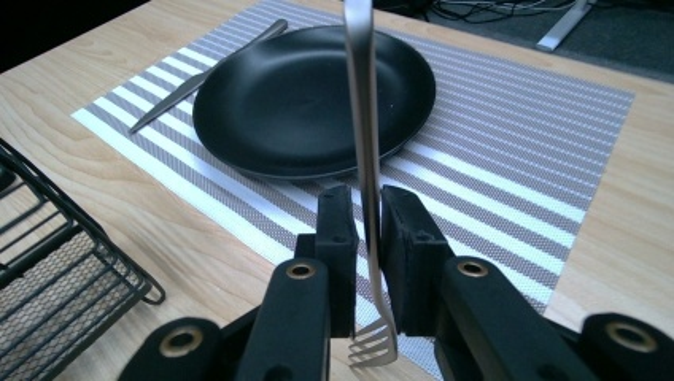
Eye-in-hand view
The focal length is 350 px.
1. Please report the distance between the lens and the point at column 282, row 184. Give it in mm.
Looks like 274 mm.
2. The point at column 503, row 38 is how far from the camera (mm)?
Roughly 1460 mm.
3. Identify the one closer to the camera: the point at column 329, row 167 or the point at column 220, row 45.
Pretty sure it's the point at column 329, row 167.
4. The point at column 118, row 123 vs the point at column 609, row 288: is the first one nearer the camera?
Nope
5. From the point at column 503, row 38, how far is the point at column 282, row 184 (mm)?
Looks like 1544 mm.
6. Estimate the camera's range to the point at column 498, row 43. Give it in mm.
362 mm from the camera.
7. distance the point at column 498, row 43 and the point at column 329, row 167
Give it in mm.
Roughly 250 mm in a straight line.
